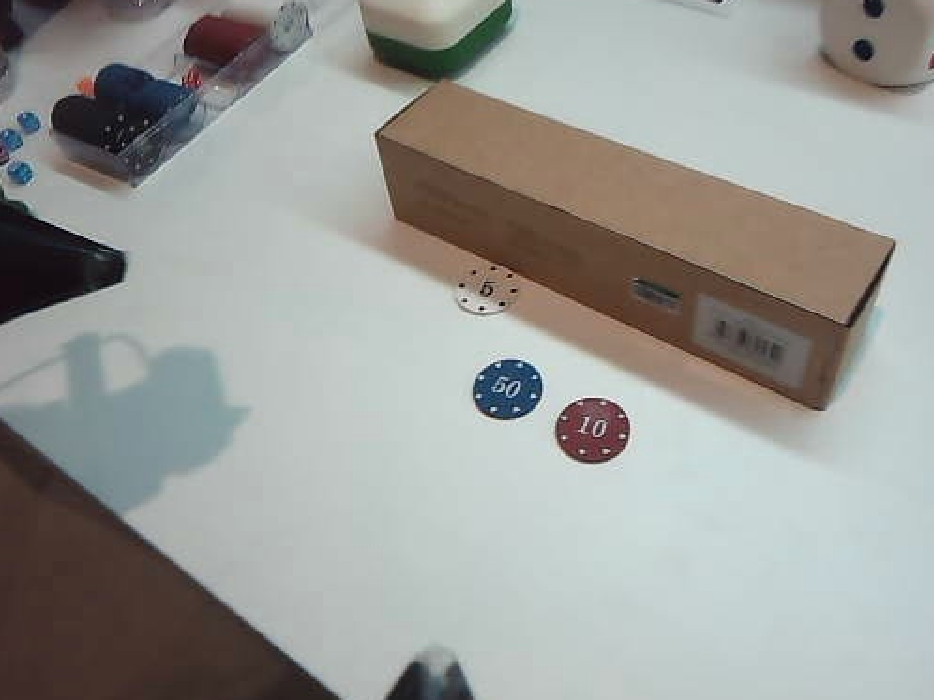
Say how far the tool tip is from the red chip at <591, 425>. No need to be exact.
roughly 351 mm
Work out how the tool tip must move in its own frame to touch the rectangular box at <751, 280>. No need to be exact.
right: 117 mm / down: 111 mm / forward: 303 mm
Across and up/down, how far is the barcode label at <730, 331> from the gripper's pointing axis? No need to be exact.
right: 114 mm / down: 146 mm
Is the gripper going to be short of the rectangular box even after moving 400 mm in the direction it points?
no
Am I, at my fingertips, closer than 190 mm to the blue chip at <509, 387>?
no
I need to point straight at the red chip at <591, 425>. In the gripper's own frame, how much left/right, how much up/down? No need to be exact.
right: 44 mm / down: 191 mm
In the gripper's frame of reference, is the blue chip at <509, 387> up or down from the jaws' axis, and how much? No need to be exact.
down: 186 mm
